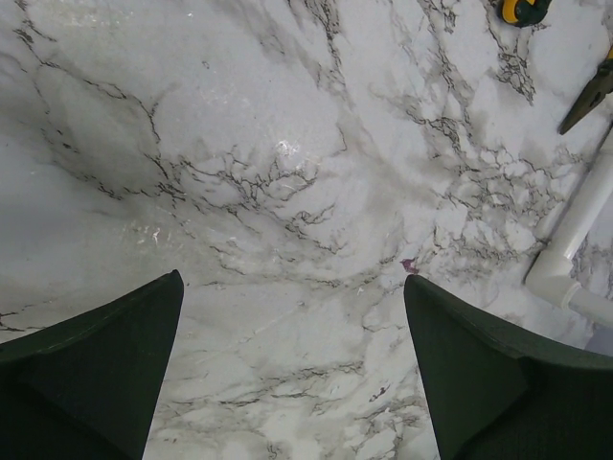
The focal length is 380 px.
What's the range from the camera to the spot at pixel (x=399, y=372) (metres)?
0.355 metres
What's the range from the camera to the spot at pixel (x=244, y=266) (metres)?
0.219 metres
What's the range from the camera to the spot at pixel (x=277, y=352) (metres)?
0.259 metres
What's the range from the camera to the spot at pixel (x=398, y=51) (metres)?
0.220 metres
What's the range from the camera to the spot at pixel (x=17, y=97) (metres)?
0.138 metres
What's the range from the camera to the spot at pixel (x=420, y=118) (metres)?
0.248 metres
